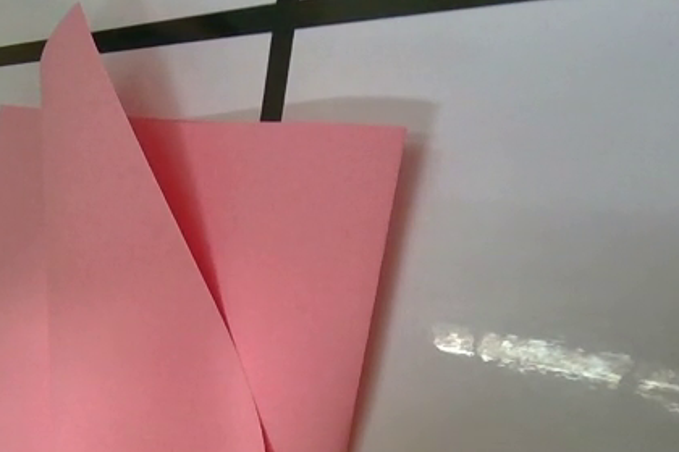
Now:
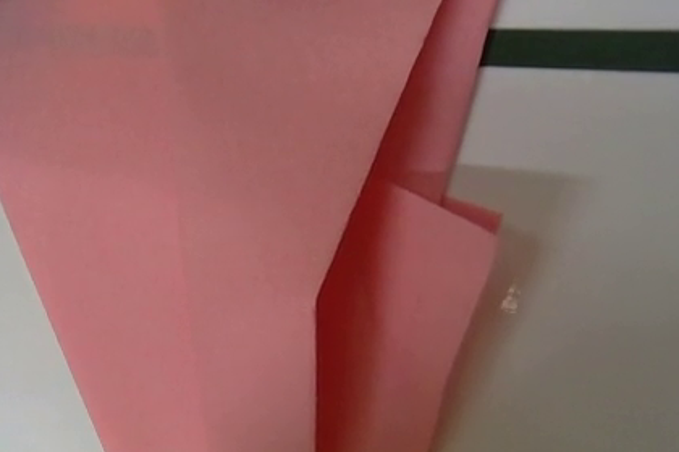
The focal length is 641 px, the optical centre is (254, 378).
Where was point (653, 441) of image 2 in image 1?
out of view
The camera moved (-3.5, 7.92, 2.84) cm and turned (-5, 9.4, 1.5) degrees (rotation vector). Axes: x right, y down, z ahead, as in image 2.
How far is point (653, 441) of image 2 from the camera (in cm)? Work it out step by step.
In image 1: out of view, so can't triangulate
Depth by eye: about 6.8 cm
